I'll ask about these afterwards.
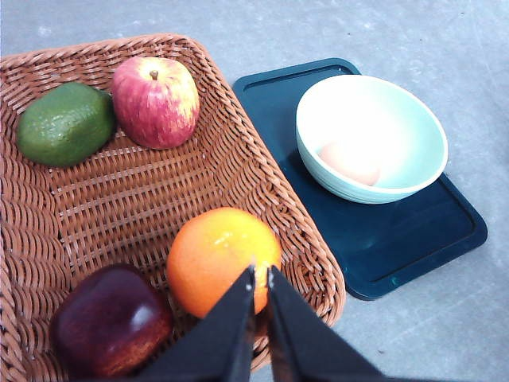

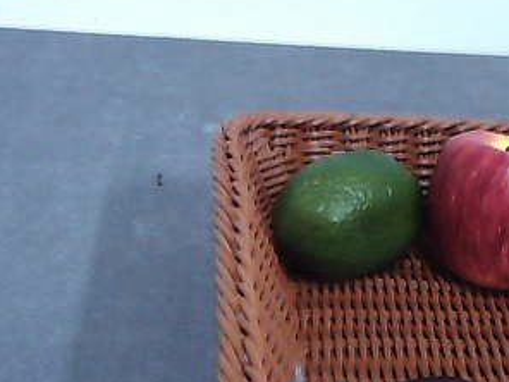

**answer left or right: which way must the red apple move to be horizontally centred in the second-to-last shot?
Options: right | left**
right

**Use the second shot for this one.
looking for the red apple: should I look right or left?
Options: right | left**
right

